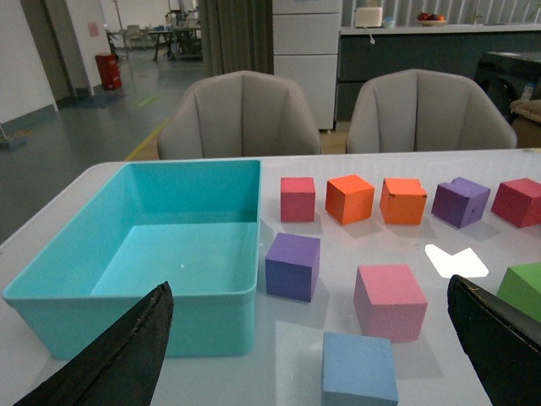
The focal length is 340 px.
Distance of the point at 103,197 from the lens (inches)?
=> 19.5 inches, roughly.
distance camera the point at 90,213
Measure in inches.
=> Close to 17.9 inches.
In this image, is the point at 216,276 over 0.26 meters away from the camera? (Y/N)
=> Y
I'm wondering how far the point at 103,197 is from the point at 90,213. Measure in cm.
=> Close to 4.6 centimeters.
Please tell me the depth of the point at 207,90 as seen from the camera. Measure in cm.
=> Maybe 97.4 centimeters.
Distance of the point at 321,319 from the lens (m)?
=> Estimated at 0.408 meters.
